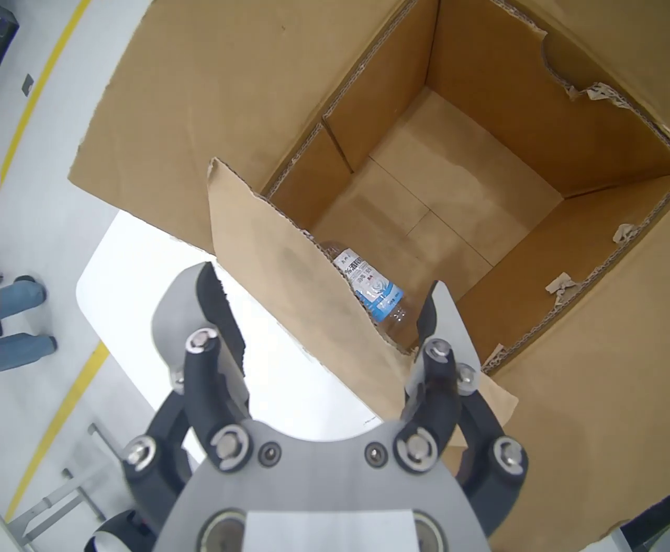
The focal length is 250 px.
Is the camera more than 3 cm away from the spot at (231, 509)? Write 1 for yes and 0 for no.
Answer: 1
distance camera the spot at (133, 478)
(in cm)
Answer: ~6 cm
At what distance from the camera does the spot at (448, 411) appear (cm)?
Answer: ~7 cm
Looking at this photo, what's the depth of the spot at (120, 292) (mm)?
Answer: ~487 mm
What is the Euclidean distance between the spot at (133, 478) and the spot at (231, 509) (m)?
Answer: ~0.03 m
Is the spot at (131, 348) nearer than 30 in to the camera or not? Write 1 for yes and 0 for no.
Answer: 1
